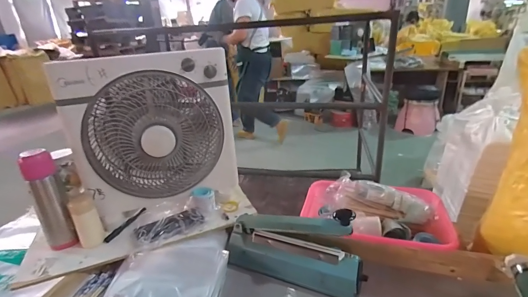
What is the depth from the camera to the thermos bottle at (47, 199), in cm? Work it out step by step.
Opposite edges: (31, 149), (68, 247)
Actual span across the line of sight ≈ 24.0 cm
Apparent span = √((68 − 31)² + (247 − 149)²) = 105 px
Focal length ≈ 290 px
Depth = focal length × actual span / apparent span = 290 × 24.0 / 105 = 66.3 cm
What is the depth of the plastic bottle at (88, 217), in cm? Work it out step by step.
Opposite edges: (74, 188), (95, 246)
Actual span across the line of sight ≈ 14.8 cm
Apparent span = √((95 − 74)² + (246 − 188)²) = 62 px
Depth = focal length × actual span / apparent span = 290 × 14.8 / 62 = 69.2 cm
